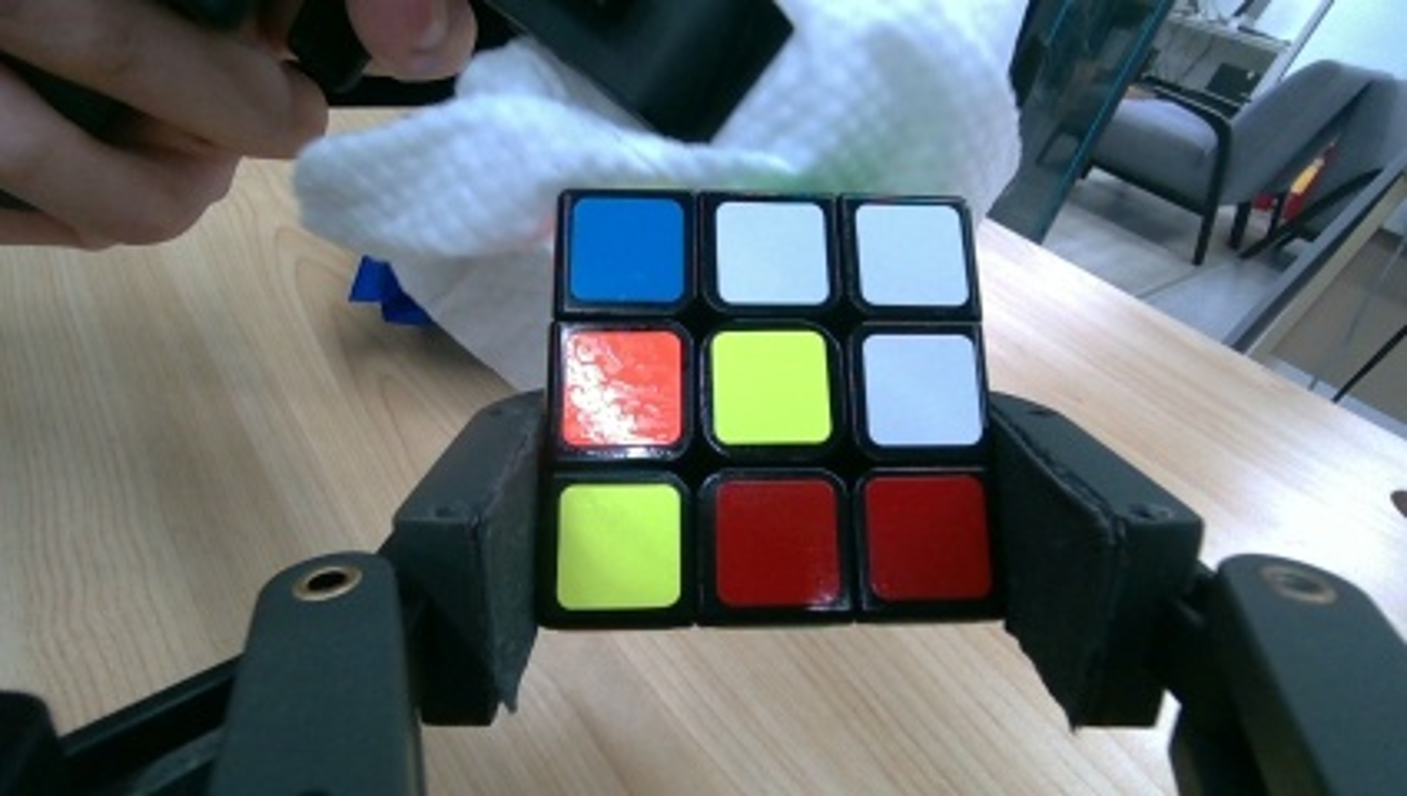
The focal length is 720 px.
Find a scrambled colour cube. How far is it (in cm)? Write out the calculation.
Position in the image: (768, 406)
Edges: (549, 407), (983, 407)
Size in the image = 983 - 549 = 434 px
Physical size ~ 5.4 cm
Distance = focal length * physical size / size in the image = 720 * 5.4 / 434 = 9.0 cm
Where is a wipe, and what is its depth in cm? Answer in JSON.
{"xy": [881, 114], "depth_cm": 10.6}
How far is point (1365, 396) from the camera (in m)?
1.226
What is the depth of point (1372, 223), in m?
1.198
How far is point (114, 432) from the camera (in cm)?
20.9
